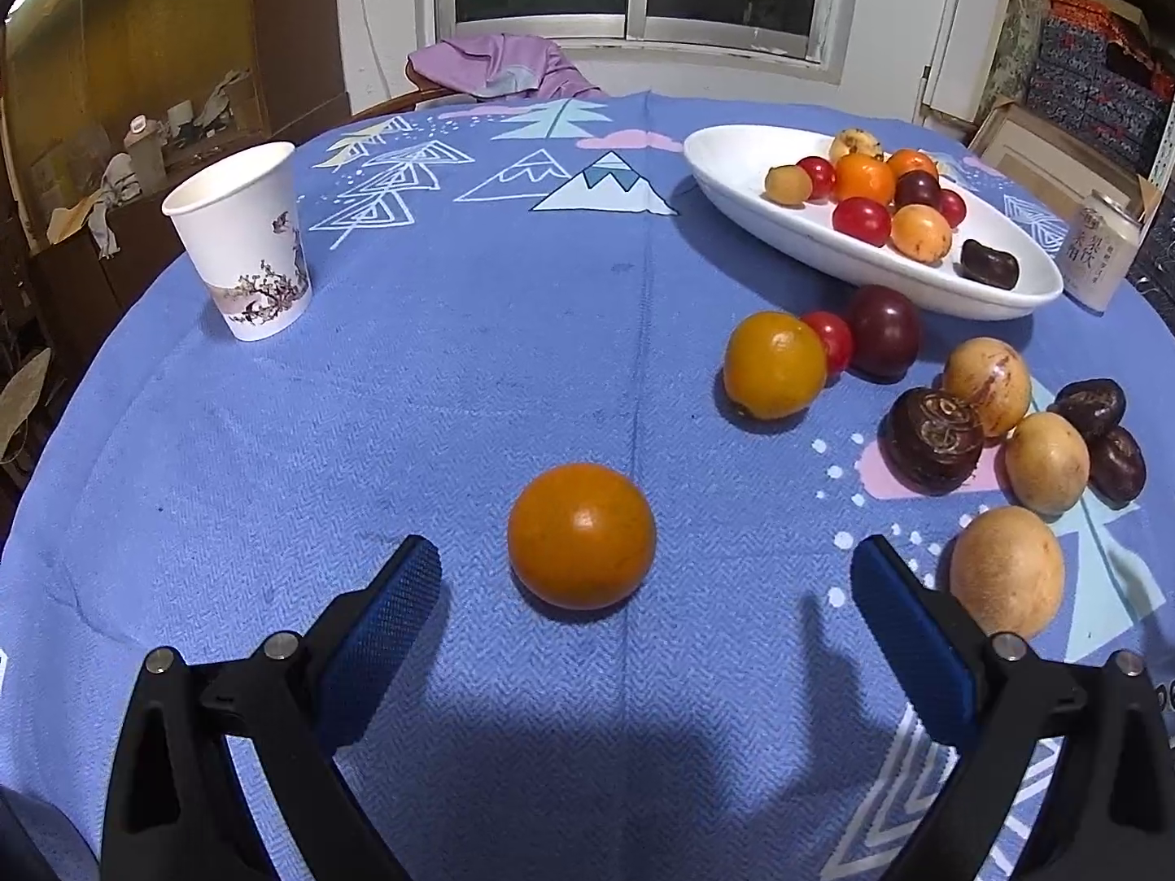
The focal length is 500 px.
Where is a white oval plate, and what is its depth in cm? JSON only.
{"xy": [730, 161], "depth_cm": 31.4}
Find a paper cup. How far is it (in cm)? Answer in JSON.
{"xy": [233, 216], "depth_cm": 15.0}
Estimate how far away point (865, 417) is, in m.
0.185
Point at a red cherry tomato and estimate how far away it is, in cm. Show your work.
Location: (834, 333)
Edges: (819, 311), (847, 367)
Size in the image = sqrt((847 - 819)^2 + (367 - 311)^2) = 63 px
True size ≈ 2.4 cm
Depth = focal length * true size / size in the image = 500 * 2.4 / 63 = 19.0 cm
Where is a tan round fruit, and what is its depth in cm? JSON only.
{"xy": [1006, 569], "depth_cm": 11.1}
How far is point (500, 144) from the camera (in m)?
0.371
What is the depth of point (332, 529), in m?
0.136
